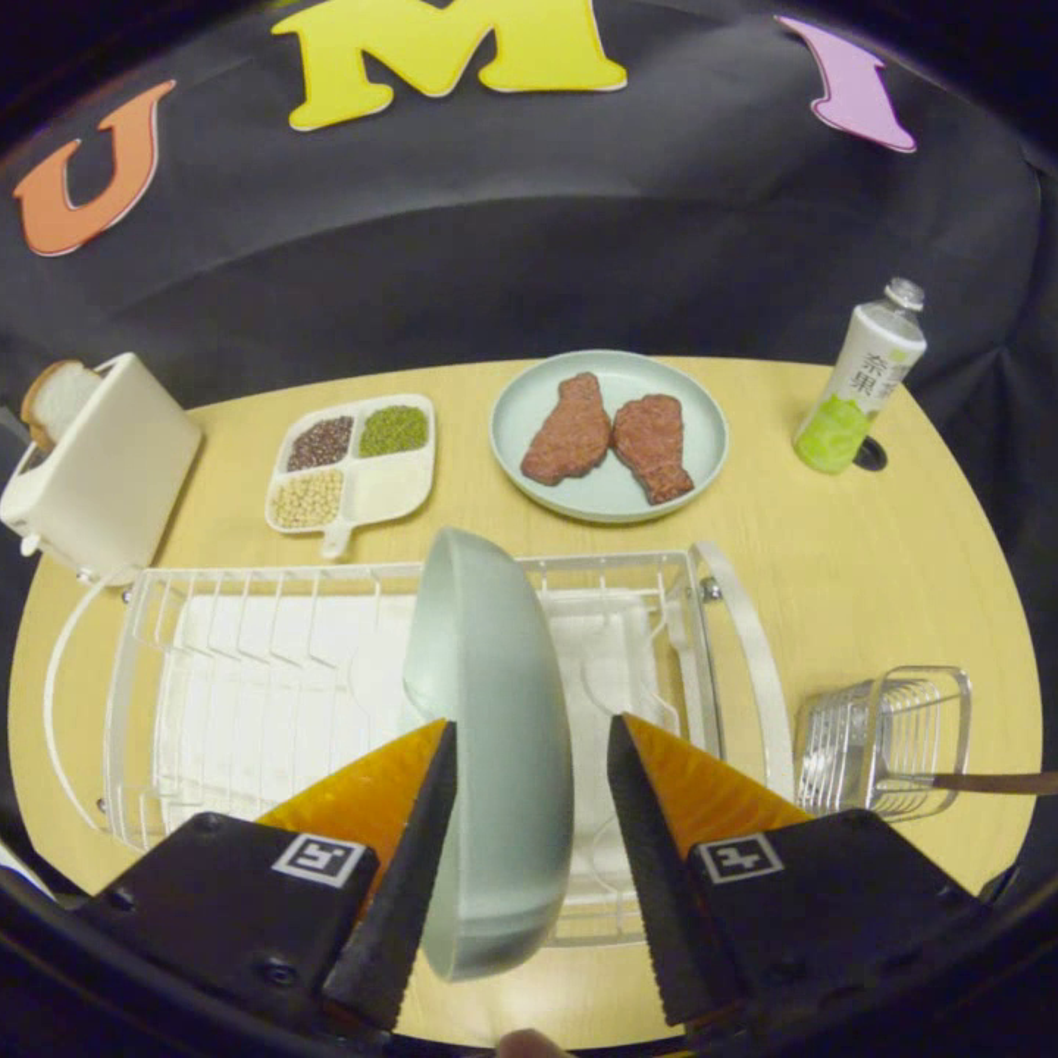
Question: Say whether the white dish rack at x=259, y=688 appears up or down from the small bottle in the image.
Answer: Down

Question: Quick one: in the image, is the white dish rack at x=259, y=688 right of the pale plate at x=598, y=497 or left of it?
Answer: Left

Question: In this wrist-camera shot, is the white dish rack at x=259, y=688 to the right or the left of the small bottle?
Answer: Left

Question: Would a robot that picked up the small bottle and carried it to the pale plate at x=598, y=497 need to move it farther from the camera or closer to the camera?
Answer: Farther

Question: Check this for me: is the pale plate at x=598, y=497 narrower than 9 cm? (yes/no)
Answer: No

